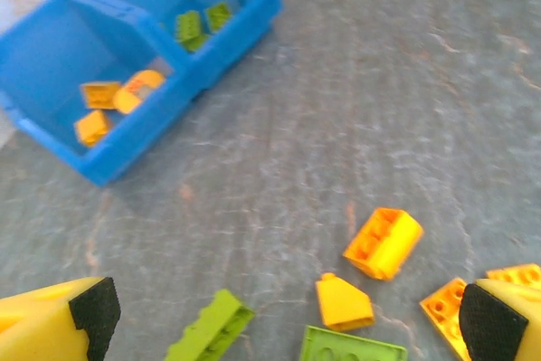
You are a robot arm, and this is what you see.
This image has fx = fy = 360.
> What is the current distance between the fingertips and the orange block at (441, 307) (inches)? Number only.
7.1
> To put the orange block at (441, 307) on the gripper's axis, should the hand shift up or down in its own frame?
down
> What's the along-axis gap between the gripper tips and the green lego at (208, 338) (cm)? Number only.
9.8
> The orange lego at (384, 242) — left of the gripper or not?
No
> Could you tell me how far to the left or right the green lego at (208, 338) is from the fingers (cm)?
5.6 left
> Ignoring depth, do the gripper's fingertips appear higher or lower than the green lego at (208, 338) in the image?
Higher
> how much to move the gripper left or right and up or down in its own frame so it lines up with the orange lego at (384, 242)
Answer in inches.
2.6 right / 3.2 down
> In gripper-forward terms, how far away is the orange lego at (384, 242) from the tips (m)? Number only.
0.128
